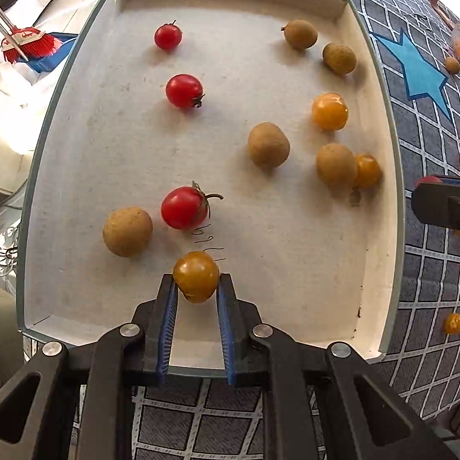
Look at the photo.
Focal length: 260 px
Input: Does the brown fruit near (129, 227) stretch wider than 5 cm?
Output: Nope
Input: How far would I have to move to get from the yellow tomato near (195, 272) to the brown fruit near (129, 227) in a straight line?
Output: 4.0 cm
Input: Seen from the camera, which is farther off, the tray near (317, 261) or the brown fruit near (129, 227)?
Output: The tray
